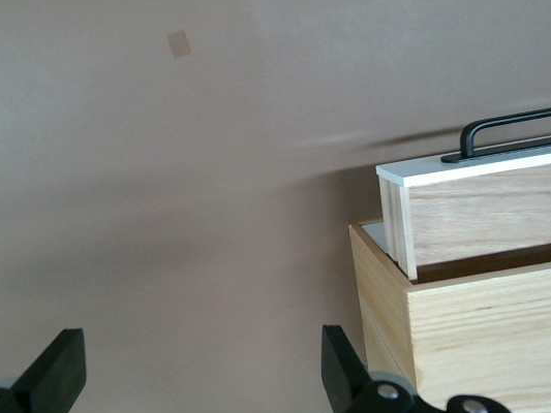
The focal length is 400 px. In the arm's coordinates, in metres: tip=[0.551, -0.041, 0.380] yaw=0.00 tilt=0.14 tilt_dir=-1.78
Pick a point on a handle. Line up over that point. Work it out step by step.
Handle: pixel (467, 150)
Where the gripper would land: (231, 163)
Gap right in the picture: about 0.232 m
Gap up in the picture: about 0.037 m
Picture right, in the arm's axes = (cos(yaw), sin(yaw)) = (cos(0.00), sin(0.00)) = (1.000, 0.000)
Picture up, in the arm's axes = (-sin(yaw), cos(yaw)) = (0.000, 1.000)
Move = gap right * picture right + gap up * picture up = 0.232 * (1.000, 0.000) + 0.037 * (0.000, 1.000) = (0.232, 0.037) m
New position = tip + move = (0.551, -0.041) + (0.232, 0.037) = (0.783, -0.004) m
Length of the move = sqrt(0.232^2 + 0.037^2) = 0.235 m
Lined up before moving (within 0.02 m)? 0.235 >= 0.02, so no
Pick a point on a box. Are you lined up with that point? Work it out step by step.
Box: pixel (471, 327)
Where the gripper would land: (231, 163)
Gap right in the picture: about 0.221 m
Gap up in the picture: about -0.115 m
Picture right, in the arm's axes = (cos(yaw), sin(yaw)) = (cos(0.00), sin(0.00)) = (1.000, 0.000)
Picture up, in the arm's axes = (-sin(yaw), cos(yaw)) = (0.000, 1.000)
Move = gap right * picture right + gap up * picture up = 0.221 * (1.000, 0.000) + (-0.115) * (0.000, 1.000) = (0.221, -0.115) m
New position = tip + move = (0.551, -0.041) + (0.221, -0.115) = (0.772, -0.156) m
Length of the move = sqrt(0.221^2 + (-0.115)^2) = 0.249 m
Lined up (within 0.02 m)? 0.249 >= 0.02, so no
